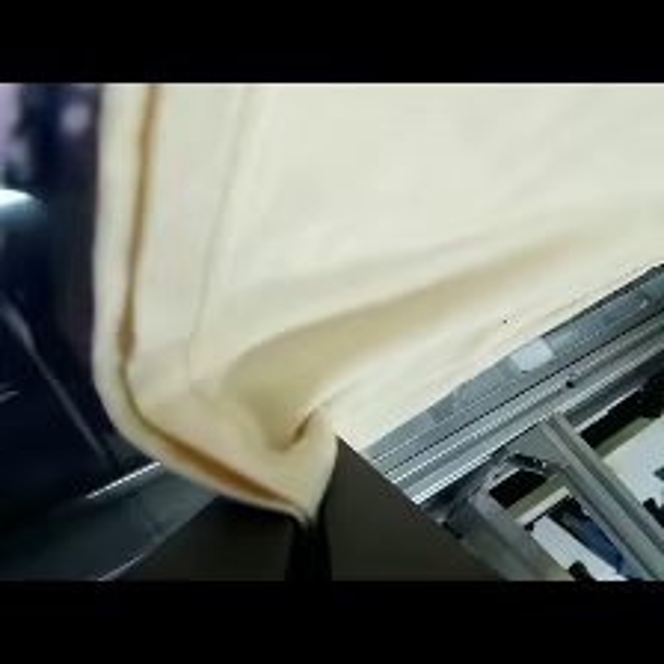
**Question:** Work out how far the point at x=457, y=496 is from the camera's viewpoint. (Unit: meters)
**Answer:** 0.50 m, roughly.

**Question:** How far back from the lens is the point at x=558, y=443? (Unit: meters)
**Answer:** 0.42 m, roughly.

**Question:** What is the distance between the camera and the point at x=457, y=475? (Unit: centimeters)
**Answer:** Maybe 40 cm.

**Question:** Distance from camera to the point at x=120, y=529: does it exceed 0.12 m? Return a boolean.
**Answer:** True

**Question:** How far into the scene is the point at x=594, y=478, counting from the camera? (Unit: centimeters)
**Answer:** Maybe 40 cm.

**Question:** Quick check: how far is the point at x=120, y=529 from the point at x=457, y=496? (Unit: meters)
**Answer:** My estimate is 0.32 m.

